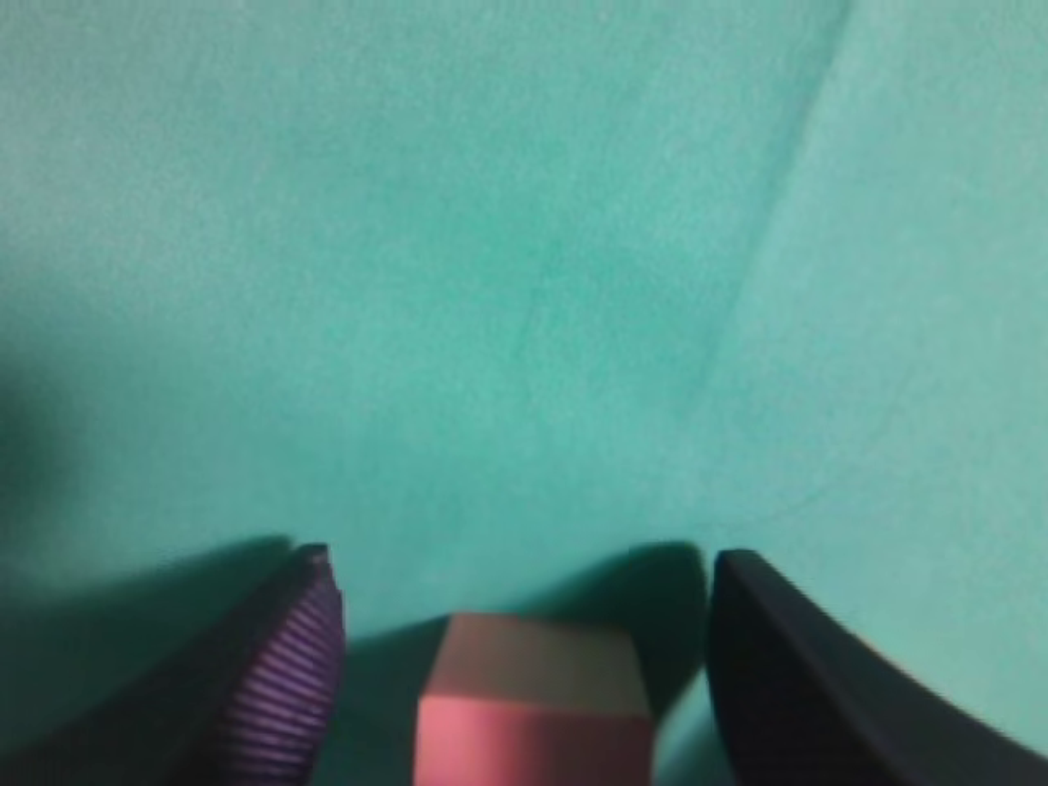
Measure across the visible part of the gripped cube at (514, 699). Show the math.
Physical size: about 3.0 cm
Edges: (421, 699), (647, 699)
Size in the image = 647 - 421 = 226 px
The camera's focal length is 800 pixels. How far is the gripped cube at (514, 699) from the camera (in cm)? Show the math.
Distance = focal length * physical size / size in the image = 800 * 3.0 / 226 = 10.6 cm
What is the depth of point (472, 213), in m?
0.131
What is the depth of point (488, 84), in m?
0.129
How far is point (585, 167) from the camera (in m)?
0.129
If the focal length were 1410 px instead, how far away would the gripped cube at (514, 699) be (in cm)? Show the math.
Distance = focal length * physical size / size in the image = 1410 * 3.0 / 226 = 18.7 cm
